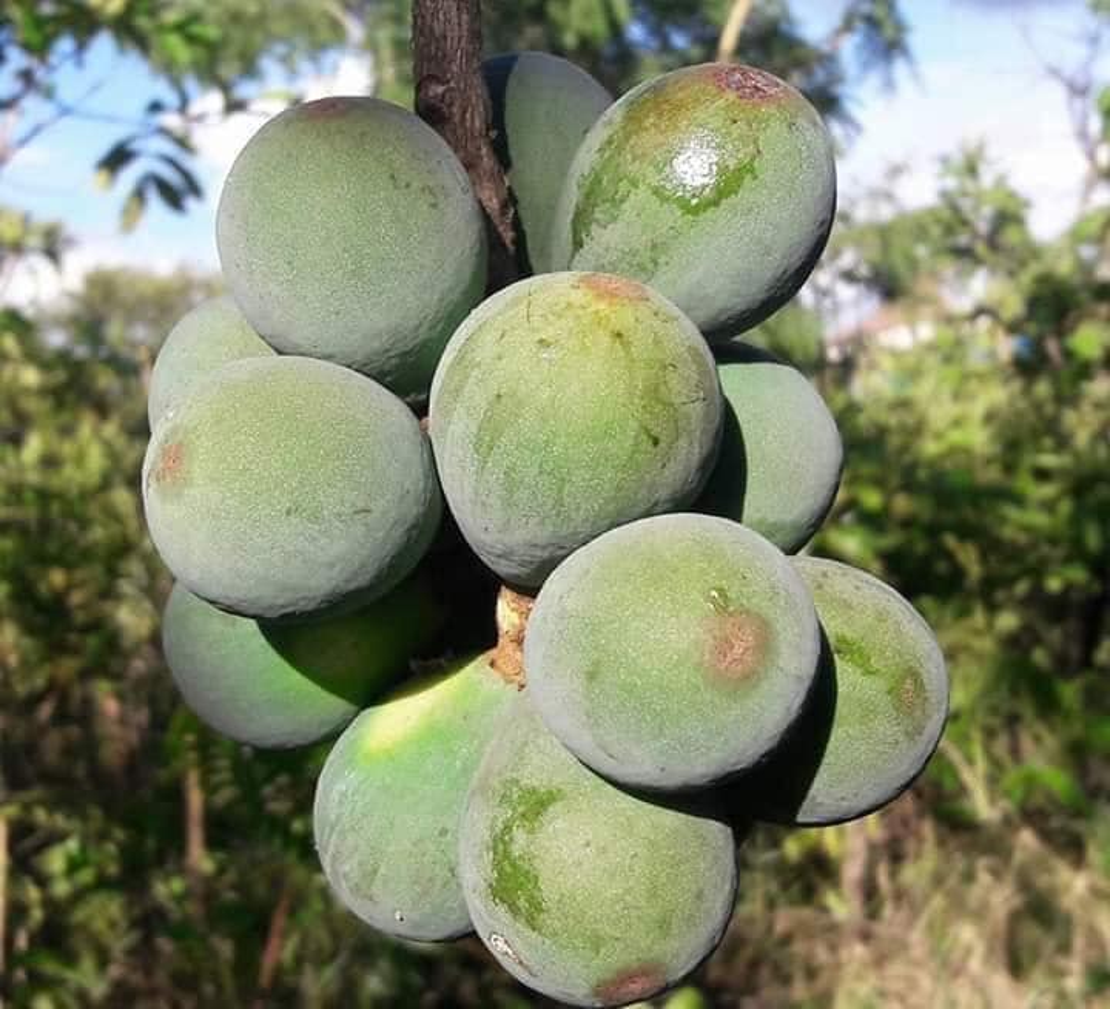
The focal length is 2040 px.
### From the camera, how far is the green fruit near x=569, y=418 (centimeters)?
~25.6 centimeters

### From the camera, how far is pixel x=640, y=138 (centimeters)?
~27.8 centimeters

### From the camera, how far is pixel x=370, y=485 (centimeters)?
~26.4 centimeters

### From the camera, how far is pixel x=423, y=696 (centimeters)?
~28.7 centimeters

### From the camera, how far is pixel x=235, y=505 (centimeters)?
~26.4 centimeters

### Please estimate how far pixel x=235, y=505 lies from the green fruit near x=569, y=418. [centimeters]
~4.5 centimeters

